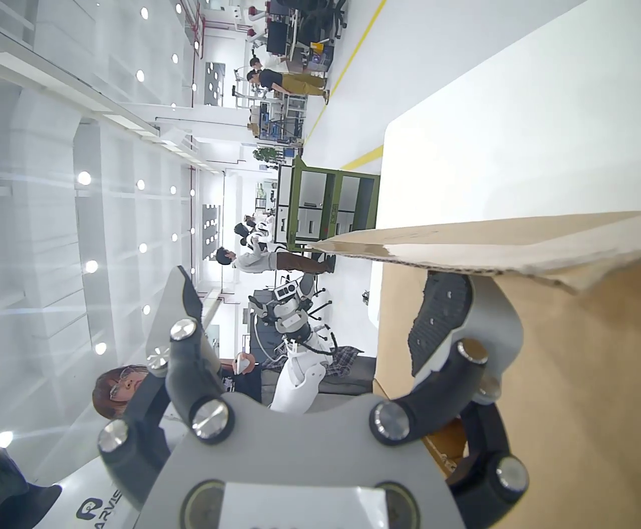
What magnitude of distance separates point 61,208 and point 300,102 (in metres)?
5.203

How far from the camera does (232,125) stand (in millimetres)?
5886

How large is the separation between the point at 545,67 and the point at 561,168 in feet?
0.433

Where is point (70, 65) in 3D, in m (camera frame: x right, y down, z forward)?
(-4.454, -3.544, 3.935)

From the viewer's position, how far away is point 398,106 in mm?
1748

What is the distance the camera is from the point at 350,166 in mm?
2642

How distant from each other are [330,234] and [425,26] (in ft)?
5.092

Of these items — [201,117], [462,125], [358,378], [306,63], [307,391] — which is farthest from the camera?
[201,117]

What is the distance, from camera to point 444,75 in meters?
1.289

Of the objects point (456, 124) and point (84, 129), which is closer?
point (456, 124)

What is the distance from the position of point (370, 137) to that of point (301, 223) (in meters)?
1.044

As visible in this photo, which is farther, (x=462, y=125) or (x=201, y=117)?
(x=201, y=117)

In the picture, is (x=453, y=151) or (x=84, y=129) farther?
(x=84, y=129)

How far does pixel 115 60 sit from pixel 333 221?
6.422 meters

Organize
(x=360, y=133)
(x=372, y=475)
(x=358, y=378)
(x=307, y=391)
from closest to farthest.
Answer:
(x=372, y=475) → (x=307, y=391) → (x=358, y=378) → (x=360, y=133)

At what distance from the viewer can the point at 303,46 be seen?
337.0cm

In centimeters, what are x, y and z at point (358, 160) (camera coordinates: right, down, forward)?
(47.4, -96.8, 241.5)

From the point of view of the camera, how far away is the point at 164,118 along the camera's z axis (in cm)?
573.2

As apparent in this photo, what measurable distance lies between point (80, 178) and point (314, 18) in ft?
17.058

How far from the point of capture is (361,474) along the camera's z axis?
0.162ft

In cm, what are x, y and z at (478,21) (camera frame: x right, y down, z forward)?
(82.9, -115.1, 104.1)

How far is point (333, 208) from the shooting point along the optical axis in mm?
1823

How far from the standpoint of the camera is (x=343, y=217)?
211.5 cm
